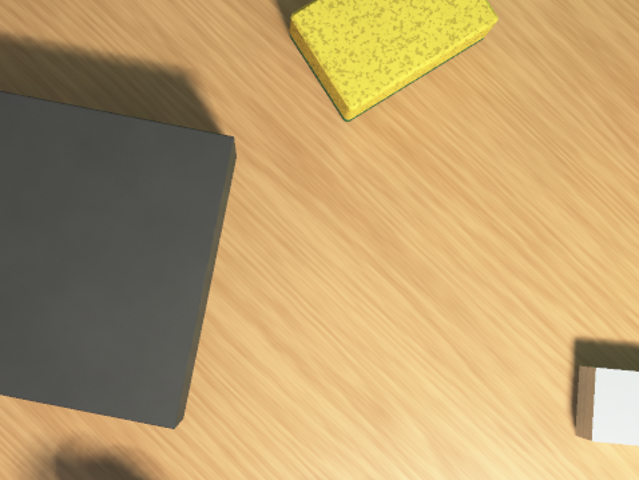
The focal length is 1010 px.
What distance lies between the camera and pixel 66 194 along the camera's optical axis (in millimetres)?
560

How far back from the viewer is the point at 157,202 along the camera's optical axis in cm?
56.3

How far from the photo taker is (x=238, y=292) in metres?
0.630

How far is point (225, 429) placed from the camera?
622 mm

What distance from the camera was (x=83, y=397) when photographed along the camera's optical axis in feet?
1.807

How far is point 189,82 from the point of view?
0.640m

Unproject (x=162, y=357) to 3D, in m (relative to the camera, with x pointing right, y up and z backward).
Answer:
(-0.086, -0.065, -0.555)

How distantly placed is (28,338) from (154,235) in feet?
0.291

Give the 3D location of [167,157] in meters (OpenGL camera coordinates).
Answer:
(-0.085, 0.047, -0.565)

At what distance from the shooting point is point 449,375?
2.079ft

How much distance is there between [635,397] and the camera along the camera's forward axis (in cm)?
60.8

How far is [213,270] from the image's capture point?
0.625 m

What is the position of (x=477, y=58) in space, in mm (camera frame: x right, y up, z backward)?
(101, 117, -653)
